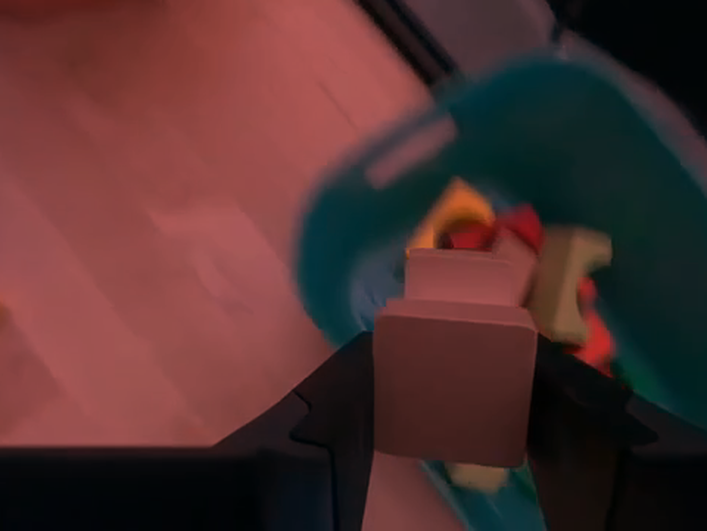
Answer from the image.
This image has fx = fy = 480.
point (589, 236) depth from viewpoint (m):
0.269
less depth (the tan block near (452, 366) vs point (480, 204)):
tan block near (452, 366)
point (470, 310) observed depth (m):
0.091
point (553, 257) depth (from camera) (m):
0.278
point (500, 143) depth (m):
0.272
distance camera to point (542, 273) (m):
0.283
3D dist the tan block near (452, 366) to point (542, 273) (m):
0.218
